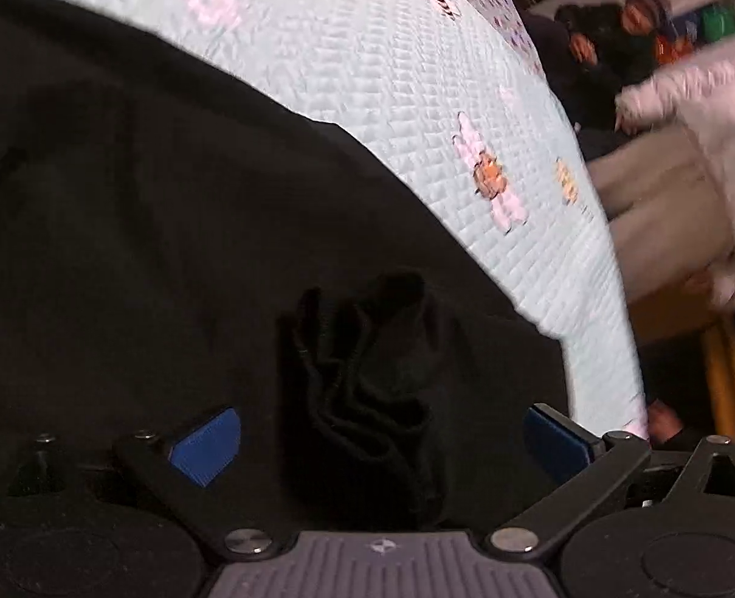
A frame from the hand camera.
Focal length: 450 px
Work out how far pixel (669, 101) is from the camera's viewpoint.

About 81.3 cm from the camera.

How much distance lies between pixel (131, 63) and pixel (443, 278), point to point?

~24.3 cm

I'm trying to tell which is farther from the camera, pixel (547, 519) or pixel (1, 356).

Pixel (1, 356) is deeper.

How do pixel (131, 63) and pixel (327, 127) compare, which is closer to the camera?

pixel (131, 63)

pixel (443, 278) further than 20 cm from cam
(Y/N)

Y

what is distance of pixel (709, 153) to the camera

It's 71.0 cm away.

